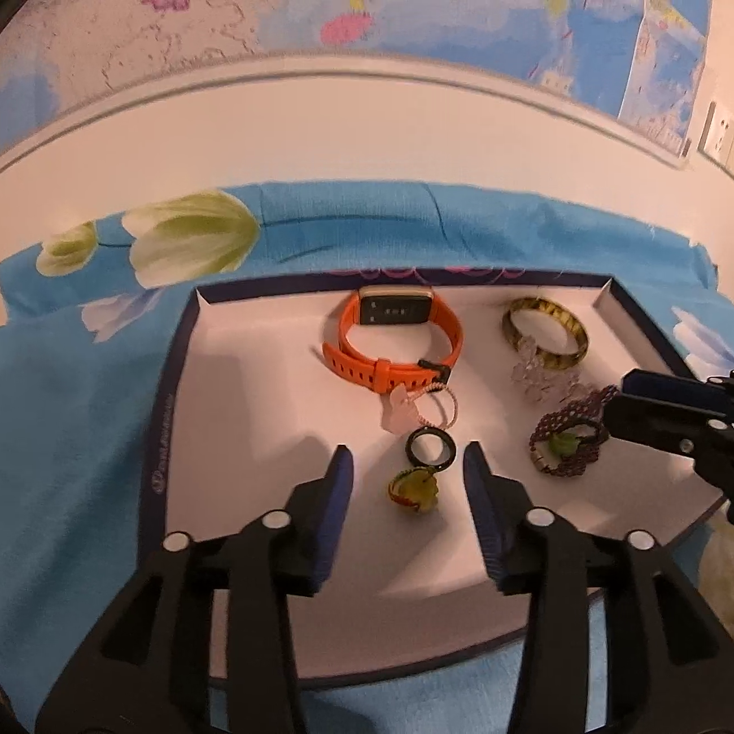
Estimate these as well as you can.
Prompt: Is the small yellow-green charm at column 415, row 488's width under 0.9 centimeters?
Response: Nope.

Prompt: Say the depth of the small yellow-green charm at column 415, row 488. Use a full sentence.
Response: The z-distance from the camera to the small yellow-green charm at column 415, row 488 is 12.8 centimeters.

